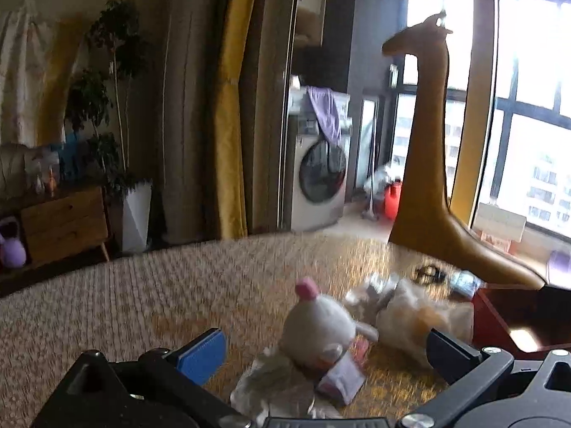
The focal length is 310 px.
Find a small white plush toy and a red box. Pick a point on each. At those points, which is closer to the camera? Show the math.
Small white plush toy: pixel (319, 329), depth ≈ 36.0 cm
Red box: pixel (511, 305), depth ≈ 50.6 cm
Comparison: 36.0 < 50.6
Answer: small white plush toy
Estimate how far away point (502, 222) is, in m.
2.086
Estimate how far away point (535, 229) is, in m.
2.112
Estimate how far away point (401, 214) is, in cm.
104.1
